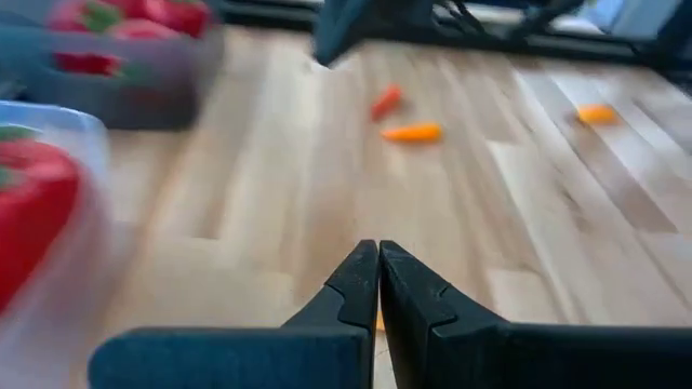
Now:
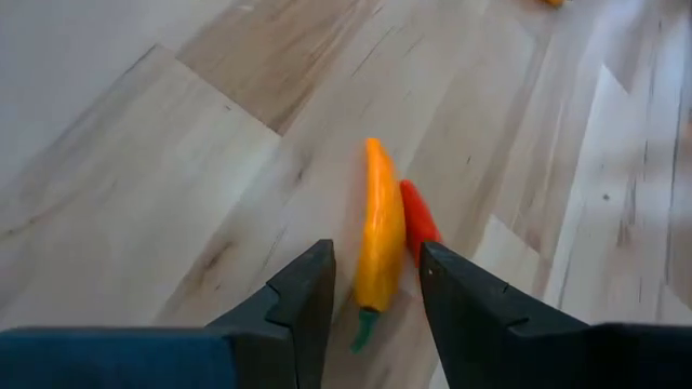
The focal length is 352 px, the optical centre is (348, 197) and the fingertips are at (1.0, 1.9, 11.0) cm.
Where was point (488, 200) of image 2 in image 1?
[480, 262]
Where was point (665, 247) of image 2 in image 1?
[618, 210]
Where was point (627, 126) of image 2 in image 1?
[531, 162]
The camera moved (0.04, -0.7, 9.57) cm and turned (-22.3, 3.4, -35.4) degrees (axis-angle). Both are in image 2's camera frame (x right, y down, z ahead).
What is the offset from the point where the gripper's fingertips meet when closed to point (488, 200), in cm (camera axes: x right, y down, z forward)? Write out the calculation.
Same point in image 1: (480, 262)
Lens distortion: small
Corrected for the turn = (480, 262) rotated by (22.3, -3.4, 35.4) degrees = (435, 188)
Parallax in x = 435 - 488 = -53 px
Pixels from centre = 435 - 348 = 87 px
Depth = (focal length * move right - pixels from centre * move ahead) / parallax = (352 * 0.04 - 87 * 9.57) / (-53) = (14.08 - 832.59) / (-53) = -818.51 / (-53) = 15.4 cm
Right of the camera = (x - centre x) * depth / focal length = (488 - 348) * 15.4 / 352 = 6.1 cm
Down from the camera = (y - centre y) * depth / focal length = (200 - 197) * 15.4 / 352 = 0.1 cm
Offset = (right, down, depth) - fingertips = (6.1, 0.1, 15.4) - (1.0, 1.9, 11.0) = (5.1, -1.8, 4.4) cm
Between the fingers? no
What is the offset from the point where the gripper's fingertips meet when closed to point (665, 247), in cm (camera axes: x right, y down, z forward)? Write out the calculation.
Same point in image 1: (618, 210)
Lens distortion: small
Corrected for the turn = (618, 210) rotated by (22.3, -3.4, 35.4) degrees = (567, 223)
Parallax in x = 567 - 665 = -98 px
Pixels from centre = 567 - 348 = 219 px
Depth = (focal length * move right - pixels from centre * move ahead) / parallax = (352 * 0.04 - 219 * 9.57) / (-98) = (14.08 - 2095.83) / (-98) = -2081.75 / (-98) = 21.2 cm
Right of the camera: about 19.4 cm
Down from the camera: about 3.1 cm
Offset = (right, down, depth) - fingertips = (19.4, 3.1, 21.2) - (1.0, 1.9, 11.0) = (18.4, 1.2, 10.2) cm
Between the fingers? no
